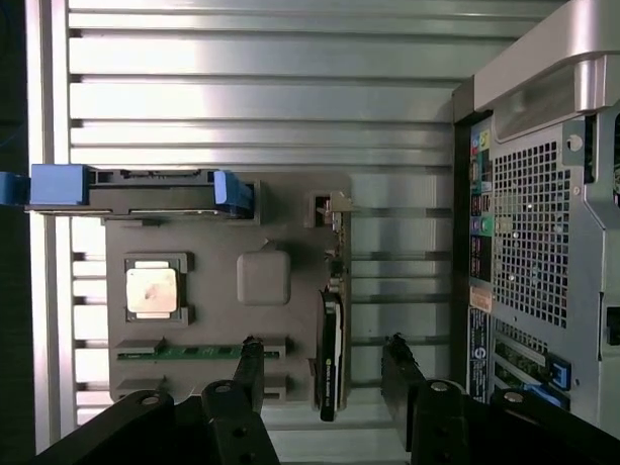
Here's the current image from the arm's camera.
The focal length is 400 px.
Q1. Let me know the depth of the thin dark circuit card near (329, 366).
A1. 28.7cm

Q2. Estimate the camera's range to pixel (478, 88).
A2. 30.3cm

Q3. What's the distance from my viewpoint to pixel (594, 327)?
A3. 20.7cm

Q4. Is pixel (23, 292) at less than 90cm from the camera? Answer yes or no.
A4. No

